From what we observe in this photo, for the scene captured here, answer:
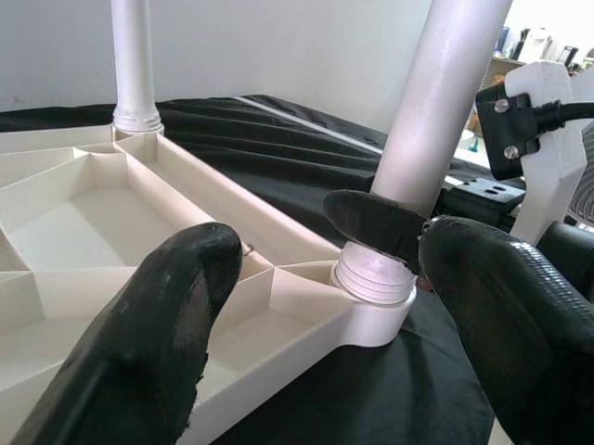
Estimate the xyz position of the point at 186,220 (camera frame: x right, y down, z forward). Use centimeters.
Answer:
(-9.2, -0.2, 30.0)

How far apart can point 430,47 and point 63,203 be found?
29.5 cm

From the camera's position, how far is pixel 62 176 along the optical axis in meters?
0.302

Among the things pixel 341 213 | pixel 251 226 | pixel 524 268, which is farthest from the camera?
pixel 251 226

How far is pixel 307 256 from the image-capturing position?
1.010 feet

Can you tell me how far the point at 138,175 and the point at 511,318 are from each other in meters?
0.331

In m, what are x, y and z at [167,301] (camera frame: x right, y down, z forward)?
(-0.023, 0.014, 0.065)

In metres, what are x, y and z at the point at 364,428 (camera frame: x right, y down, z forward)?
(0.035, 0.118, 0.216)

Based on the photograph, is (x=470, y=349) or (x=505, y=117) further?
(x=505, y=117)

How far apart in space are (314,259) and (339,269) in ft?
0.165

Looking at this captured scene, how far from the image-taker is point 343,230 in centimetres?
22.5

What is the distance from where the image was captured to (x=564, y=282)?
0.065m

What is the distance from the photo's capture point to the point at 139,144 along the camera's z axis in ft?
1.198

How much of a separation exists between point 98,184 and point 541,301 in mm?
358

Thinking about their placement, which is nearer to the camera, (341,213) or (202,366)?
(202,366)

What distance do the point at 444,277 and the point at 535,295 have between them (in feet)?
0.082

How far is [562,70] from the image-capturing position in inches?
6.80

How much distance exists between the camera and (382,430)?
0.218 m

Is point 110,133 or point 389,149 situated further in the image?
point 110,133

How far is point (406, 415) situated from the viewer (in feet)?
0.748

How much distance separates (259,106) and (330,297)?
0.687m

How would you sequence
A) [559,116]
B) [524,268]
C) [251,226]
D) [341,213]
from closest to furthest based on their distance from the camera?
[524,268] < [559,116] < [341,213] < [251,226]

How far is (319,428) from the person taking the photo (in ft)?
0.689
